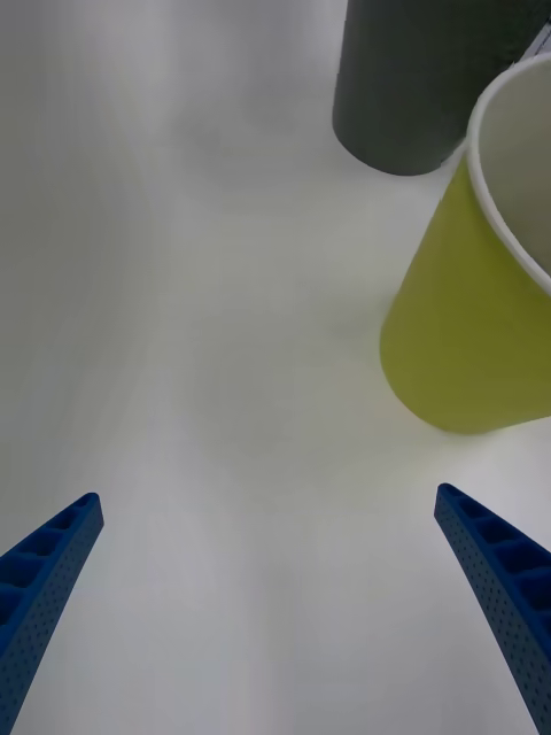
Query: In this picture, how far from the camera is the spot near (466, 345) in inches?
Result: 11.5
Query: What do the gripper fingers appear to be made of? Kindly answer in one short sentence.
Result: The gripper fingers appear to be made of blue plastic or a rubber-like material.
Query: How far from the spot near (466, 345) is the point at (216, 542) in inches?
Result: 9.8
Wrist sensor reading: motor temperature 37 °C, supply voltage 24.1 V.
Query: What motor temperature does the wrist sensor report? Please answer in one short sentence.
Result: The reported motor temperature is 37 °C.
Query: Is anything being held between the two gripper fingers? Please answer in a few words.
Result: No, nothing is held.
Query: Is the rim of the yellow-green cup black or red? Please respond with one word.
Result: White
